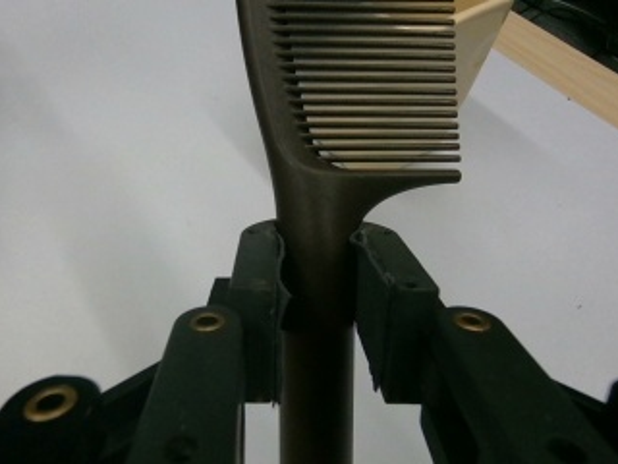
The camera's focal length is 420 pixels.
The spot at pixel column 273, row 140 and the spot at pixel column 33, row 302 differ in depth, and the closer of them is the spot at pixel column 273, row 140.
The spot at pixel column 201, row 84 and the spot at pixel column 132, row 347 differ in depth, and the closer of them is the spot at pixel column 132, row 347.
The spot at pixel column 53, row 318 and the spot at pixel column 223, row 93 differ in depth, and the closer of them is the spot at pixel column 53, row 318.
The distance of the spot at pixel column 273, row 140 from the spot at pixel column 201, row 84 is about 25.4 cm.
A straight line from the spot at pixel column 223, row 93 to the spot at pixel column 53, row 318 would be 19.4 cm long.
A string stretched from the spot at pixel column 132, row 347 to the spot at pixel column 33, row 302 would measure 6.3 cm.
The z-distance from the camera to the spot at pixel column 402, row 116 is 9.7 cm.
